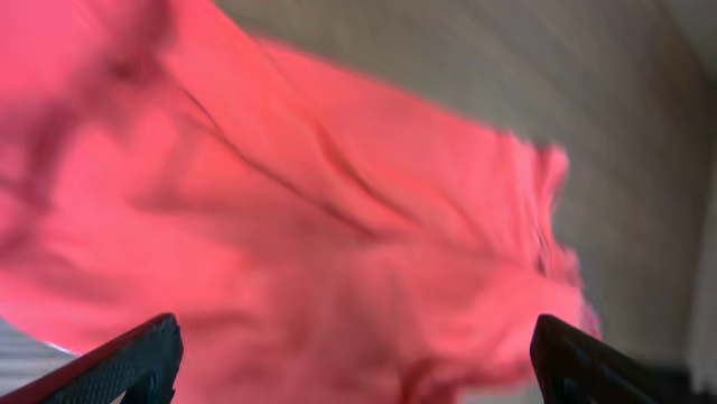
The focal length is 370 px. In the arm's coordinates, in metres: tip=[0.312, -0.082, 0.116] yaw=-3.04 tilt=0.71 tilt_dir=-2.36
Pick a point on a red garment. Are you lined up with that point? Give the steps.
Red garment: at (335, 202)
Spot straight below the gripper: (228, 254)
Gap right in the picture ≈ 0.069 m
Gap up in the picture ≈ 0.028 m
Picture right, in the arm's axes = (cos(yaw), sin(yaw)) = (cos(-3.04), sin(-3.04)) = (-0.995, -0.101)
Picture up, in the arm's axes = (-sin(yaw), cos(yaw)) = (0.101, -0.995)
Move = gap right × picture right + gap up × picture up = 0.069 × (-0.995, -0.101) + 0.028 × (0.101, -0.995) = (-0.066, -0.035) m
Goal = tip + move = (0.312, -0.082) + (-0.066, -0.035) = (0.246, -0.117) m
Distance to move = √((-0.066)² + (-0.035)²) = 0.075 m
Lined up (within 0.02 m)? 0.075 ≥ 0.02, so no
